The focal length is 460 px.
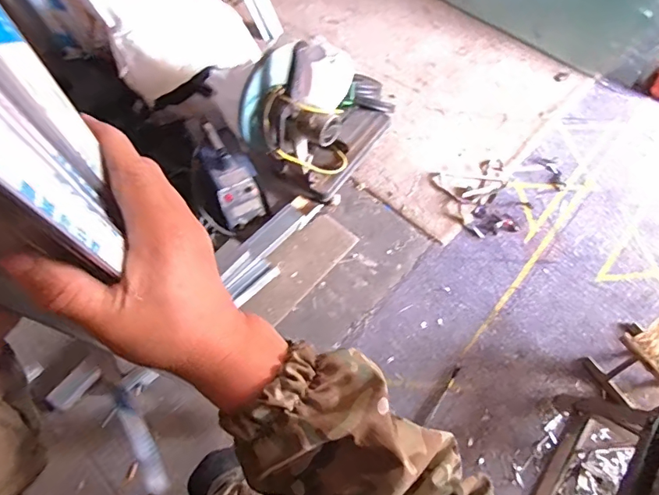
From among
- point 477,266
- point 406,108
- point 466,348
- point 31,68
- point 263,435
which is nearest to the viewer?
point 31,68

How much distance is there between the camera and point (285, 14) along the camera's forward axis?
2368mm

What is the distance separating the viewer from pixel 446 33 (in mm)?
2184

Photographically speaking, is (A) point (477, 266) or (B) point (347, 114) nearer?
(A) point (477, 266)

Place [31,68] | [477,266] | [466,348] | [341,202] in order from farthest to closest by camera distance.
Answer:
[341,202], [477,266], [466,348], [31,68]

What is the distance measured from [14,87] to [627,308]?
1.778 m

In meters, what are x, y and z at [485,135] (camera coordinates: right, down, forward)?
(0.664, -0.476, 1.900)

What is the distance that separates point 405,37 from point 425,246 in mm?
1149

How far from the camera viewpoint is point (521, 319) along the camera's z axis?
5.010 ft

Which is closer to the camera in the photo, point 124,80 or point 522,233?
point 522,233

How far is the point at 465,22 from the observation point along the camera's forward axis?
2234 mm

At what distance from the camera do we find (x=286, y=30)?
234.9cm

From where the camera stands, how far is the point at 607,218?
5.513 feet

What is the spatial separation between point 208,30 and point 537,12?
1.473 m

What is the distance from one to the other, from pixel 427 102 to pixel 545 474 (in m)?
1.489

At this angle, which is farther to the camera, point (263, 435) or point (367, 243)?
point (367, 243)

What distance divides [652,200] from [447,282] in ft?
2.977

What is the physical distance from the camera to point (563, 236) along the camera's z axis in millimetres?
1662

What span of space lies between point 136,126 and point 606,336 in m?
1.957

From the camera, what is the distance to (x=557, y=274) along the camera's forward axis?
1.598 metres

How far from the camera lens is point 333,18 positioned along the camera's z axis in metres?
2.322

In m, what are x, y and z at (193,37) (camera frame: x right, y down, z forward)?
(-0.532, -0.825, 1.847)

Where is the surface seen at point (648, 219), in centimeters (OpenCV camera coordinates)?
(122.6, -10.9, 167.6)
